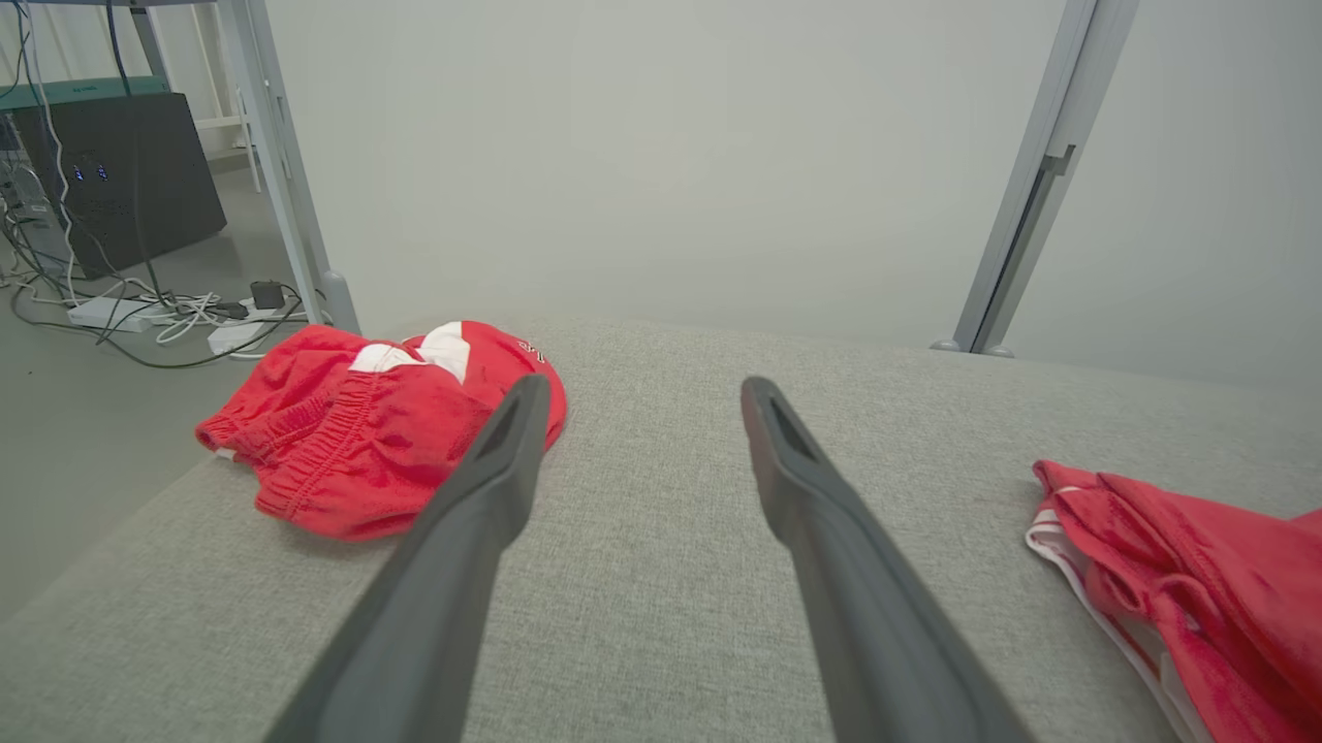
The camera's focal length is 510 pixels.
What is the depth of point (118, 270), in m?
1.421
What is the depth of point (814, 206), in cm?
65.1
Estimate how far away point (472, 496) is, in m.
0.074
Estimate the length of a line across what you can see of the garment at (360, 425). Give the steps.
Actual size ~ 16.6 cm
Opposite edges: (260, 484), (513, 337)
Size in the image = sqrt((513 - 260)**2 + (484 - 337)**2) = 293 px
